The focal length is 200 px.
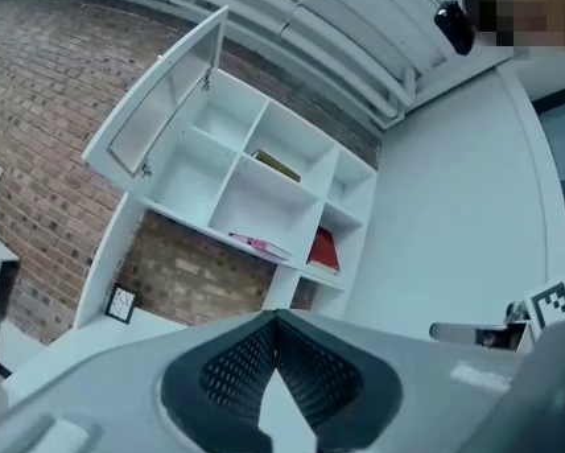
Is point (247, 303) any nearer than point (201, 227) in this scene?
No

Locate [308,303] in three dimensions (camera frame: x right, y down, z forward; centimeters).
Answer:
(15.1, 45.3, 114.3)

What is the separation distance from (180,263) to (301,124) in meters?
0.890

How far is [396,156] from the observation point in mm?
1382

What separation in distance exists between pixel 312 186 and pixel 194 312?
86.0cm

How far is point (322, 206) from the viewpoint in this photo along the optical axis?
34.21 inches

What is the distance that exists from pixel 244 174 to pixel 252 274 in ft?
1.671

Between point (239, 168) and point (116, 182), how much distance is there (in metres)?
0.501

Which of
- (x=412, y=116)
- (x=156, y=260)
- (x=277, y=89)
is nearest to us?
(x=156, y=260)

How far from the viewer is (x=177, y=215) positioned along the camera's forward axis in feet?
2.032

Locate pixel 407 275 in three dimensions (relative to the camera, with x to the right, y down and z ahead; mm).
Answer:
(695, 281, 1009)

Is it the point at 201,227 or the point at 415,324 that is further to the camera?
the point at 415,324

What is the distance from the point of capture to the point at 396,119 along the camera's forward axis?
126.3cm

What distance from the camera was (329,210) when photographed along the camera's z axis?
957 mm

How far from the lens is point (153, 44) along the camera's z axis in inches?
33.11

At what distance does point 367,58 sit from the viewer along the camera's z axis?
928 millimetres

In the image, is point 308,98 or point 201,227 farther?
point 308,98

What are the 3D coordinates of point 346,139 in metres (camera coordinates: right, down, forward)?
(0.491, -0.661, 1.401)

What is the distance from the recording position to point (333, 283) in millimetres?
870

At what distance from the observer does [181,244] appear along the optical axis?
896mm

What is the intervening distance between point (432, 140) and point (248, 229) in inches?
52.71

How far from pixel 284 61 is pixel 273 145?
773 millimetres

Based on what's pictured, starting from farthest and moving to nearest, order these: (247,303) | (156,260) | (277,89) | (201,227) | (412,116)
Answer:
1. (412,116)
2. (277,89)
3. (247,303)
4. (156,260)
5. (201,227)
